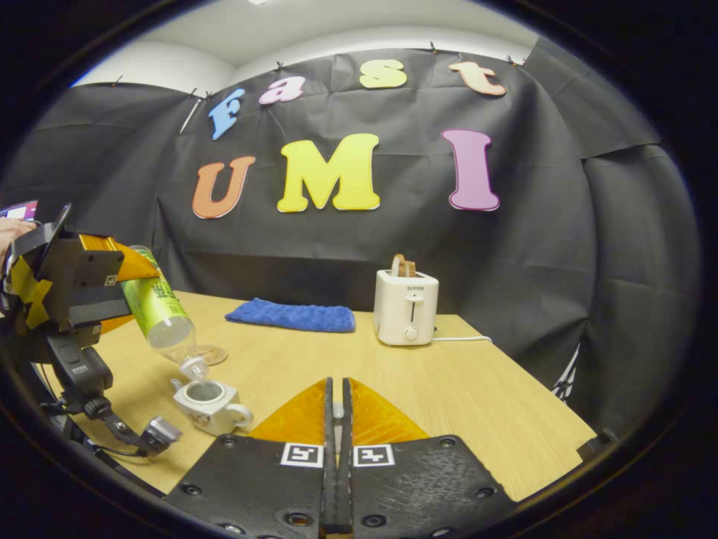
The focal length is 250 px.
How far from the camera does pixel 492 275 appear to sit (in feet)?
2.061

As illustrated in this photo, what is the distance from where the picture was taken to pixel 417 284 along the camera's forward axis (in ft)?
1.540

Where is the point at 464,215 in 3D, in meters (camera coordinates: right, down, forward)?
(0.303, -0.174, 0.622)

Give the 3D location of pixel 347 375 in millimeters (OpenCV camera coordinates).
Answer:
(-17, 201, 364)

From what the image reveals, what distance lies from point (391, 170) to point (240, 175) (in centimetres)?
59.7

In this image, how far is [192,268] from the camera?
85.2 centimetres

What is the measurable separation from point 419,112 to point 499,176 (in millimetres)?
364

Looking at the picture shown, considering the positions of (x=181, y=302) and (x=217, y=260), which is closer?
(x=181, y=302)

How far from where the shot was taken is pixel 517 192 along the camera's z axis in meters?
0.563

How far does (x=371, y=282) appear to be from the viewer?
0.720 meters

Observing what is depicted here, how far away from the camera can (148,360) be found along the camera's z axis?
285mm

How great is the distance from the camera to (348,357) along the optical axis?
1.432ft

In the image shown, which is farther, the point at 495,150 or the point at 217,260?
the point at 217,260

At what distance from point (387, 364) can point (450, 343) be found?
0.183 m

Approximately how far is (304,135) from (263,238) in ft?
1.536

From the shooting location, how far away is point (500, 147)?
55.1 cm

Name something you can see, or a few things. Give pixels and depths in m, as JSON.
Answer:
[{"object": "wooden table", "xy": [459, 389], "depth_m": 0.305}, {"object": "white teapot", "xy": [209, 404], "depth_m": 0.159}, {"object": "white toaster", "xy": [406, 306], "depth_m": 0.477}, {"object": "folded blue cloth", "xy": [292, 315], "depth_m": 0.630}]

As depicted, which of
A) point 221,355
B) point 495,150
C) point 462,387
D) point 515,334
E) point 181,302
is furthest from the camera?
point 181,302
